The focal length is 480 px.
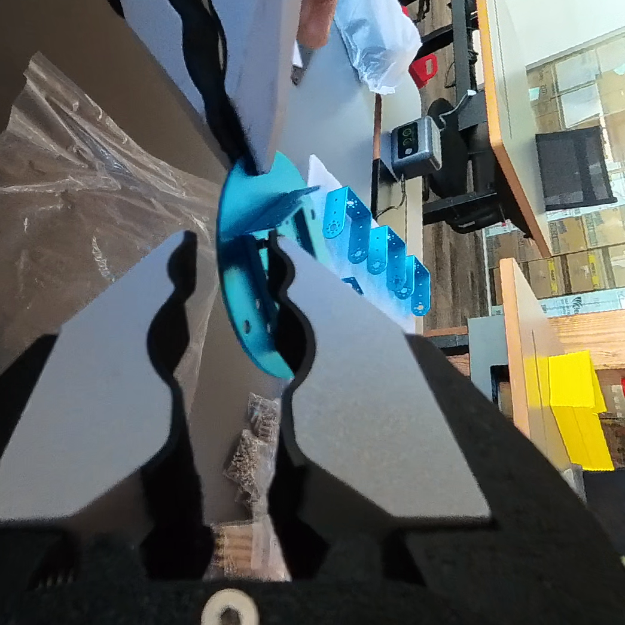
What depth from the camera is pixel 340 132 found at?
0.597 meters

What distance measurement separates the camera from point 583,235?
4.386 metres

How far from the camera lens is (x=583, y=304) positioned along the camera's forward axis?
4.192 m

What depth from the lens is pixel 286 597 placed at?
53 millimetres

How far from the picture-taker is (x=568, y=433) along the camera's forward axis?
1.540m

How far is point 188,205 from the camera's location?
34.5 centimetres

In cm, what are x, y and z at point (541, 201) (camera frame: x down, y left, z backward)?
(-47.1, -91.0, -215.3)

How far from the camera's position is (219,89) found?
143 mm

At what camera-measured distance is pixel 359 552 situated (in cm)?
6.2

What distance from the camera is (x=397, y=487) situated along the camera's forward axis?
0.232 ft
